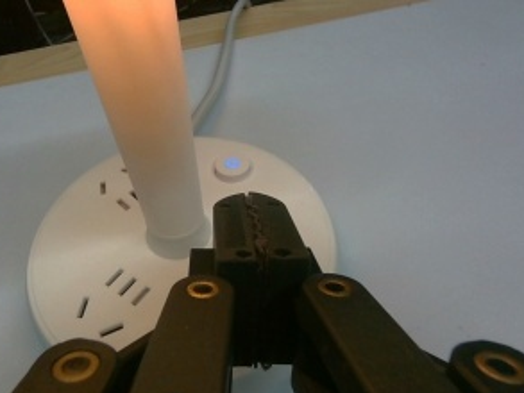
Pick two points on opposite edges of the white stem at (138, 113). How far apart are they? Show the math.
True size ≈ 2.1 cm
Endpoints: (109, 124), (186, 96)
Size in the image = √((186 − 109)² + (124 − 96)²) = 82 px
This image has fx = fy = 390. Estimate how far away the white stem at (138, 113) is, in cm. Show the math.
Distance = focal length × true size ÷ size in the image = 390 × 2.1 ÷ 82 = 10.0 cm
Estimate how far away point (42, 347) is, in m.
0.154
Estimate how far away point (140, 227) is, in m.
0.150
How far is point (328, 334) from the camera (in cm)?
6.1
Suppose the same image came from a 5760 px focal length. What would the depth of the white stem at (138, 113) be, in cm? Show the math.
Distance = focal length × true size ÷ size in the image = 5760 × 2.1 ÷ 82 = 147.5 cm
